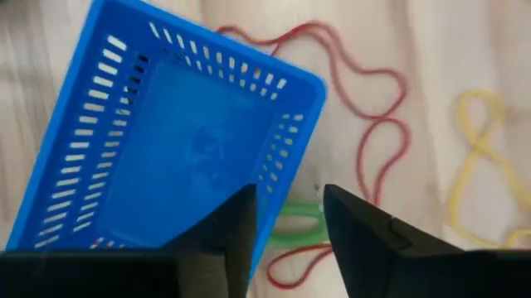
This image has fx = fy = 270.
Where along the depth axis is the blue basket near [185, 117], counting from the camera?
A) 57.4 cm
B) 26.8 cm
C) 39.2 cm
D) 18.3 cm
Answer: D
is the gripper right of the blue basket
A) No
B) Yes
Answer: B
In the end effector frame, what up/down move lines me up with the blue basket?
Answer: 1.5 cm up
